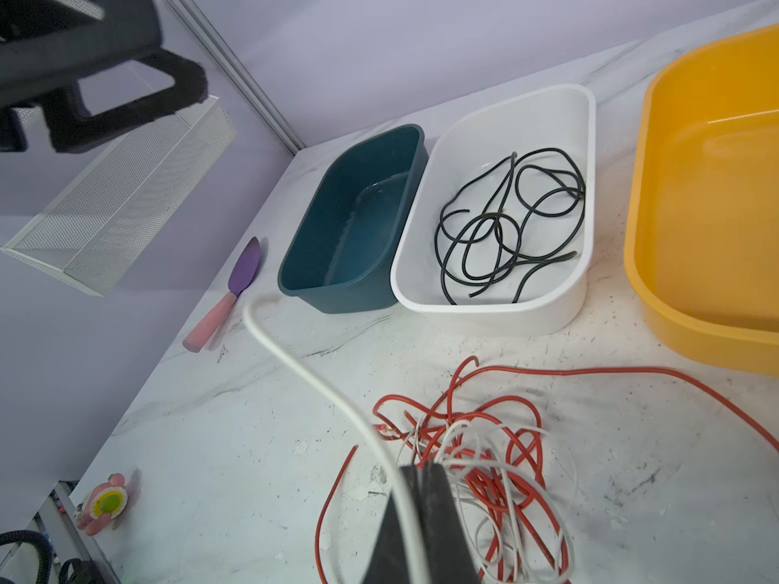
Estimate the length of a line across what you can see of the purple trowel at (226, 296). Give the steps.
Real size ~ 19.0 cm
Endpoints: (191, 351), (260, 246)
Size in pixels = sqrt((260 - 191)**2 + (351 - 246)**2) = 126 px
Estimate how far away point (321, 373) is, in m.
0.37
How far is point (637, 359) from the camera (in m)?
0.23
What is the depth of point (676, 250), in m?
0.26
